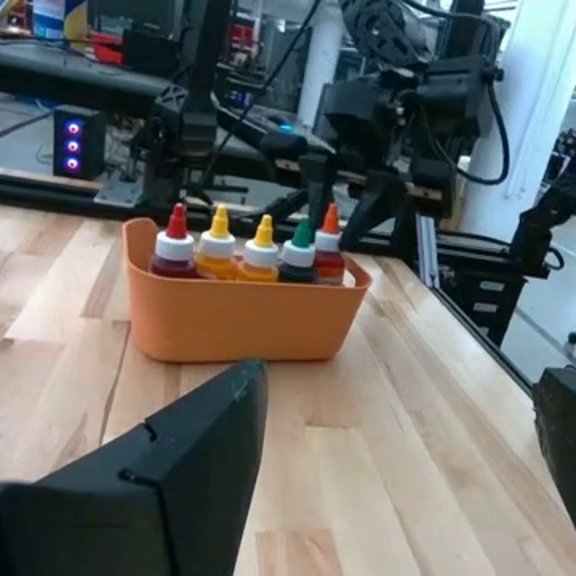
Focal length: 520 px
the orange oblong plastic tray at <204, 320> forward separation from fingertips along the tool axis = 11.2 in
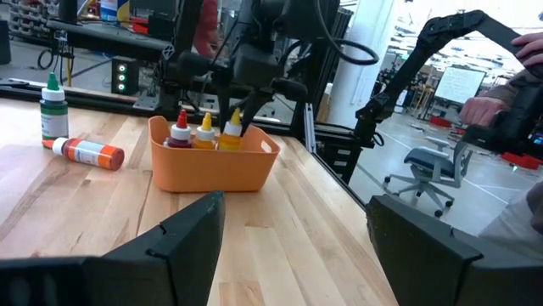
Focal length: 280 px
the small food coloring bottle at <204, 140> forward separation from fingertips along the tool axis = 12.9 in
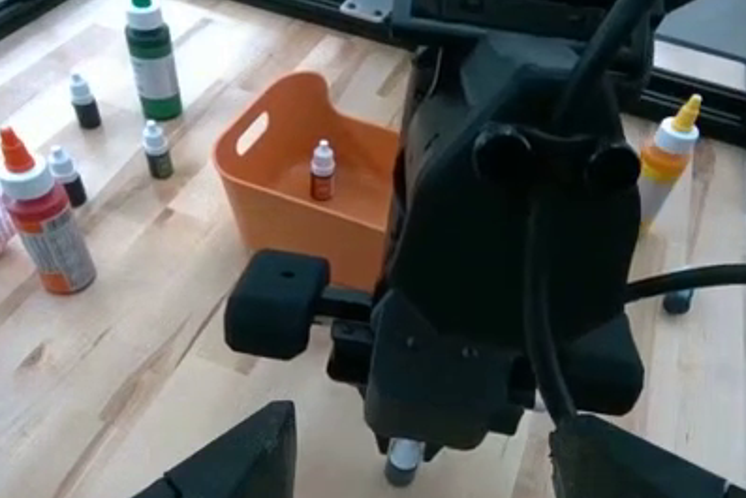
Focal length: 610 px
the red cap at <17, 158> forward separation from fingertips along the tool axis = 10.0 in
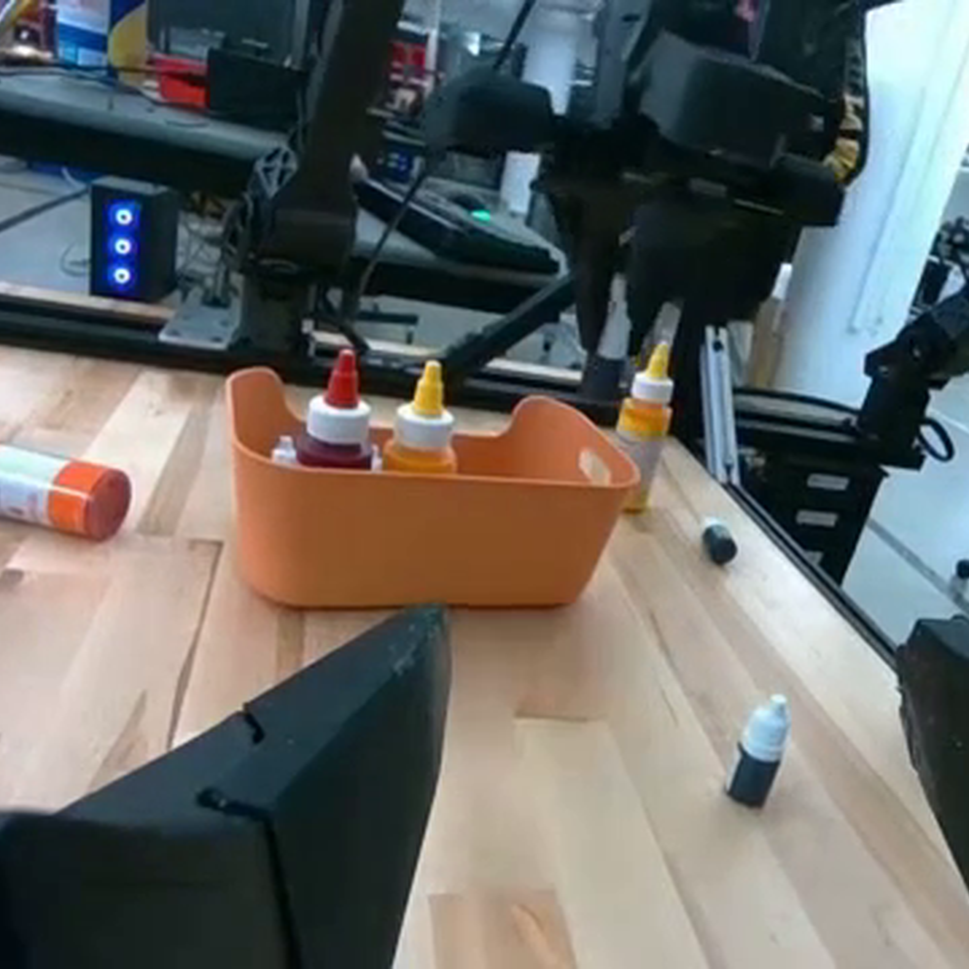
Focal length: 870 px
the orange-labelled bottle at <25, 485> forward separation from fingertips along the tool axis = 12.0 in
